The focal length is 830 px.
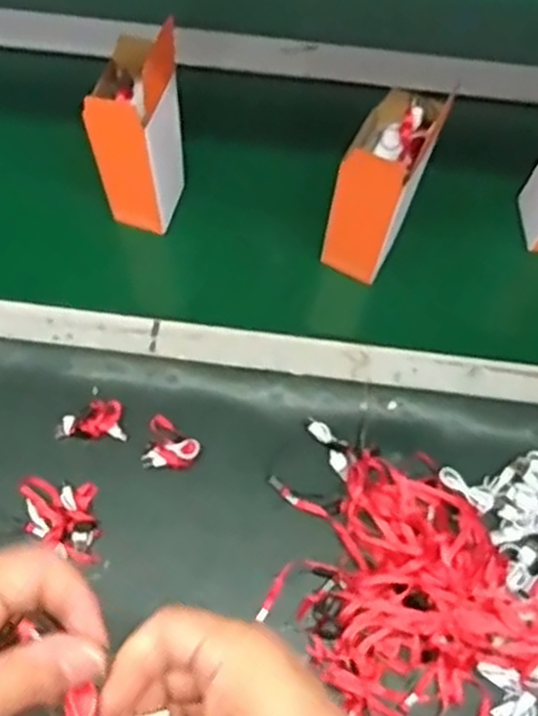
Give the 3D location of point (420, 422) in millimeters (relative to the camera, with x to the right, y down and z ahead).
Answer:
(141, 61, 782)

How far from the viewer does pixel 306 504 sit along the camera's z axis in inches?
29.76

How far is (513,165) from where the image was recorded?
88.0 cm

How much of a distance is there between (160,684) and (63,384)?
0.474 metres

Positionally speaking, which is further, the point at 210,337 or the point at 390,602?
the point at 210,337

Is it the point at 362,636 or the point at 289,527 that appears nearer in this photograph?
the point at 362,636

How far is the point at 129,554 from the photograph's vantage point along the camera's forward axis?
73.3cm

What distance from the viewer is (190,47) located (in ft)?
3.039

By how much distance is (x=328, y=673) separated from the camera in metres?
0.693

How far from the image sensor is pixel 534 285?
3.095 ft

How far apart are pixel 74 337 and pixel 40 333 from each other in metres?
0.034

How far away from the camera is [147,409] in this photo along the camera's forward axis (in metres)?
0.775

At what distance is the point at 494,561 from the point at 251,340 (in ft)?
0.988

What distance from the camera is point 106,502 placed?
0.753 metres

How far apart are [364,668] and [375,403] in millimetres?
241

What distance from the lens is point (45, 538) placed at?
2.379ft

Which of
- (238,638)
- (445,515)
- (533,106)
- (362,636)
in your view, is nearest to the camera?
(238,638)

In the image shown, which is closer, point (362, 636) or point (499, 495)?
point (362, 636)

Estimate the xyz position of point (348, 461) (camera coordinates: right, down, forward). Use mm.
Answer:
(73, 97, 766)

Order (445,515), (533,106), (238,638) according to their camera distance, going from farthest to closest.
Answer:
(533,106) > (445,515) > (238,638)

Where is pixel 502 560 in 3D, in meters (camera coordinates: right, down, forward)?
(0.203, 0.178, 0.723)

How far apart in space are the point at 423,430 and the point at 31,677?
52.2 centimetres

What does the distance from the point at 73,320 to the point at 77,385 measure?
7.2 cm
